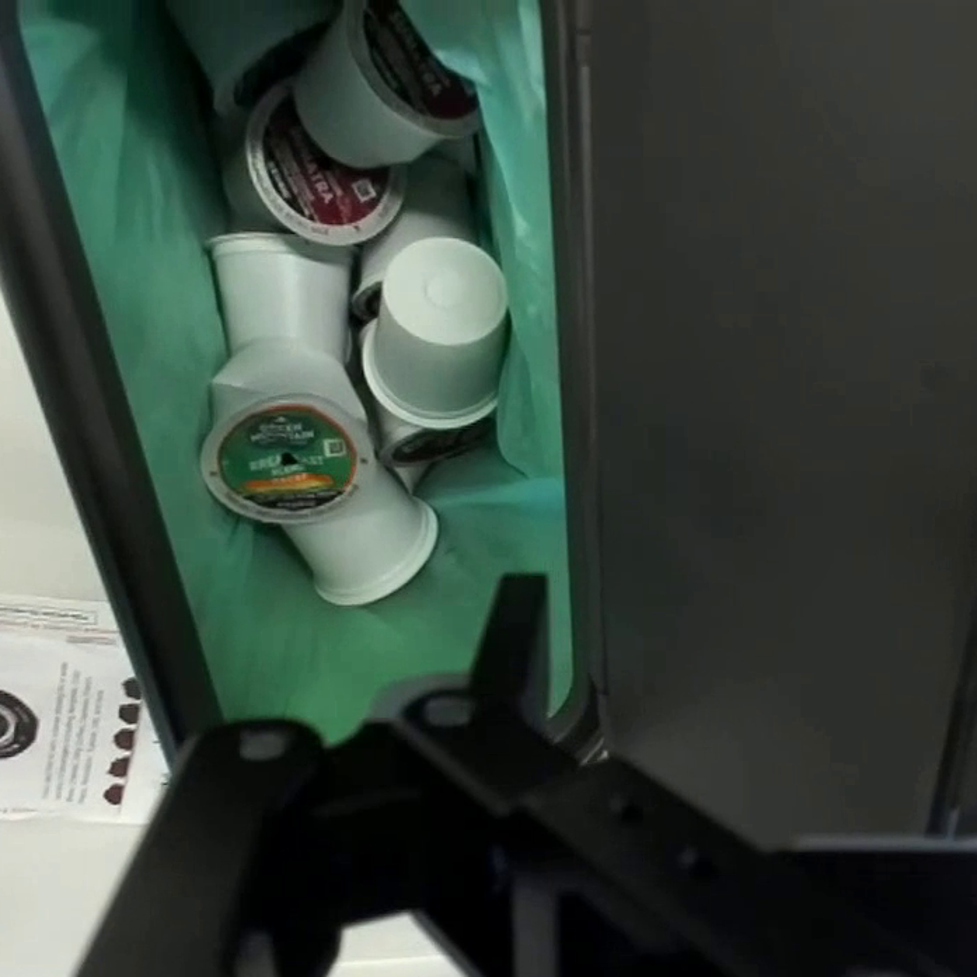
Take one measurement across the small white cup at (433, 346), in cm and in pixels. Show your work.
True size ~ 6.1 cm
Opposite edges: (419, 426), (452, 240)
Size in the image = sqrt((452 - 419)**2 + (426 - 240)**2) = 189 px
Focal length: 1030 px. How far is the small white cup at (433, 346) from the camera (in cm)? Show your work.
Depth = focal length * true size / size in the image = 1030 * 6.1 / 189 = 33.2 cm
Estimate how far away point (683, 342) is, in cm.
19.9
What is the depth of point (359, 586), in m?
0.36
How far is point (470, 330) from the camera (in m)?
0.31
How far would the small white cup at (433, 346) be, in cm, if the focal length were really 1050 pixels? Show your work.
Depth = focal length * true size / size in the image = 1050 * 6.1 / 189 = 33.9 cm
